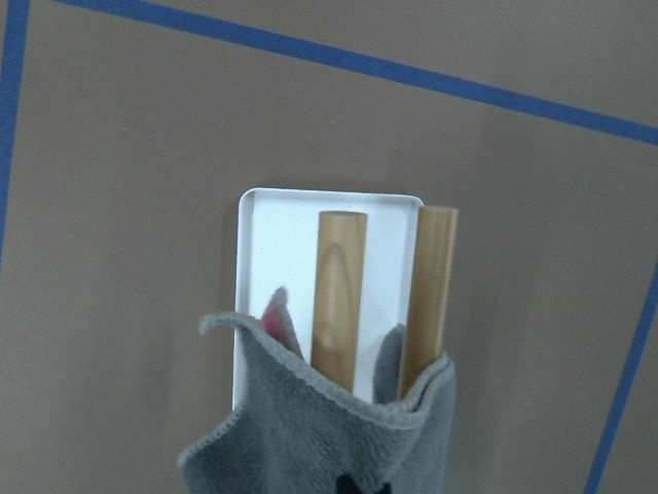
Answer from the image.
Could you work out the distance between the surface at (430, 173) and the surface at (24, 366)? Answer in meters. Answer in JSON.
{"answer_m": 0.257}

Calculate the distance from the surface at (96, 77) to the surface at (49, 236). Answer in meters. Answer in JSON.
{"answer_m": 0.088}

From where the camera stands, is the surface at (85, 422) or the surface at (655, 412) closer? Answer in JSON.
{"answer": "surface at (85, 422)"}

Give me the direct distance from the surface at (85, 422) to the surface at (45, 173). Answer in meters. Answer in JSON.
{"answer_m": 0.144}

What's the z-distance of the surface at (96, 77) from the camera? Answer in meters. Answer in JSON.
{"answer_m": 0.248}

